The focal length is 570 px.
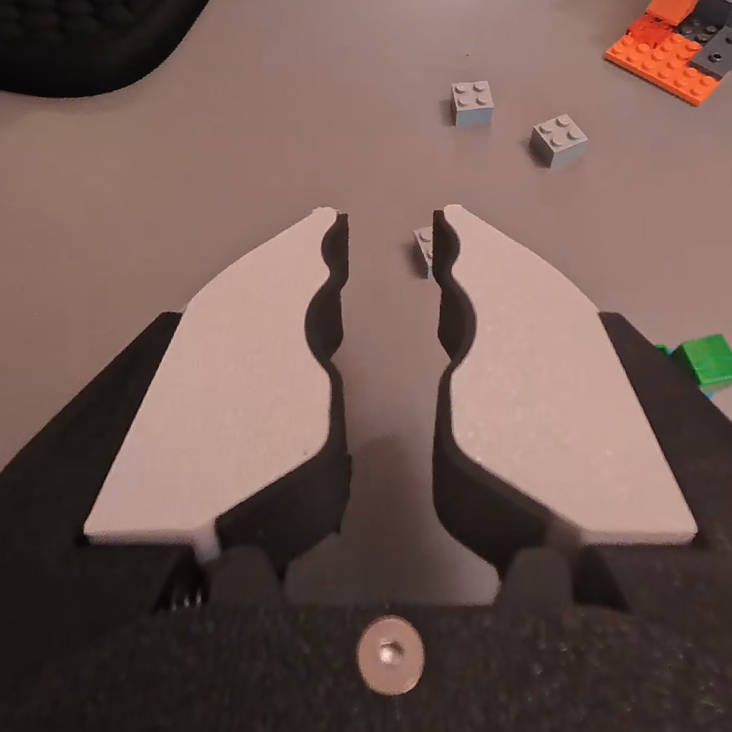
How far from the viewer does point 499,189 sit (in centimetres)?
22.0

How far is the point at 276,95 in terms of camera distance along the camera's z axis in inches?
9.76

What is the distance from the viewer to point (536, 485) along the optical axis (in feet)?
0.232

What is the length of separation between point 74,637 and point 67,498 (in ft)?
0.053

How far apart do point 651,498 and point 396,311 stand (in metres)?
0.143

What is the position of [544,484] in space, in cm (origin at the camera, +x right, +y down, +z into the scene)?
(2.1, 1.3, 7.1)

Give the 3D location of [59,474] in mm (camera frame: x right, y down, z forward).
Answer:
(-36, 12, 75)

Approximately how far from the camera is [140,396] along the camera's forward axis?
0.083 meters

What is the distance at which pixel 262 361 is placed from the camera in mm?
87

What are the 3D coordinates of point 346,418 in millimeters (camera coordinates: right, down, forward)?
(-6, 14, 195)

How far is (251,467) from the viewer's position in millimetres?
74

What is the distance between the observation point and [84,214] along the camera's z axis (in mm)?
232

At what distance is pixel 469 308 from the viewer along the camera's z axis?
0.095 meters

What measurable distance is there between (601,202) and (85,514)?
207 mm

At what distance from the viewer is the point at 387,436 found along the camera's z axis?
0.191m
